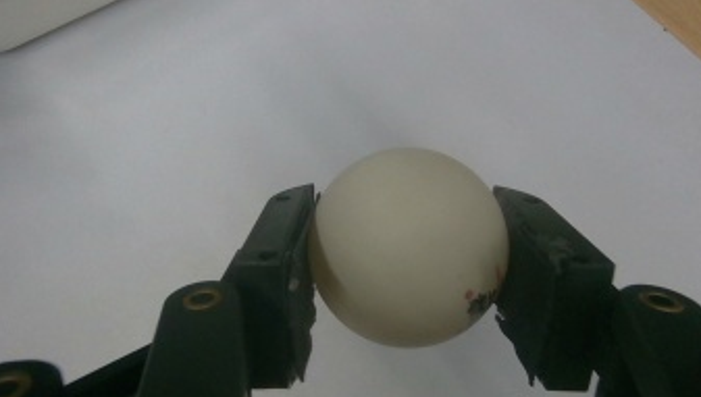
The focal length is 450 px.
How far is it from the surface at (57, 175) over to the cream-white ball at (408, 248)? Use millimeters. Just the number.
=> 242
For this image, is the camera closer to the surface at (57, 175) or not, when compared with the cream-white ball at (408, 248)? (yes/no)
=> no
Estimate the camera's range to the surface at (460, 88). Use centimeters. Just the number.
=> 28.3
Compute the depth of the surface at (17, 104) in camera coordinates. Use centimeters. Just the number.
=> 25.6
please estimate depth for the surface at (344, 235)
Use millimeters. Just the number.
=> 74
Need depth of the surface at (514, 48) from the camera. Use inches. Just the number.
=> 11.7
